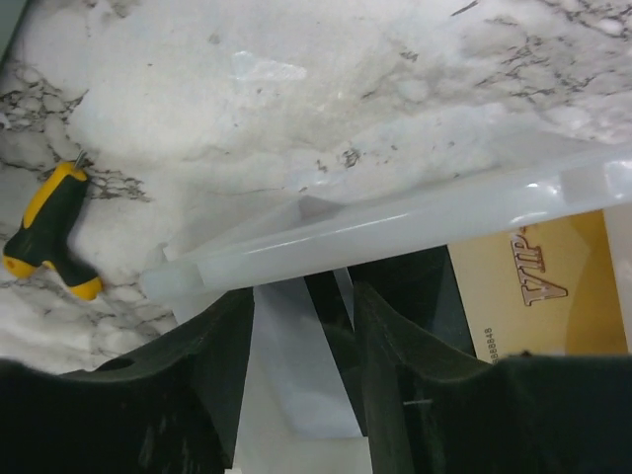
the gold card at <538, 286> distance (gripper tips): 8.4 cm
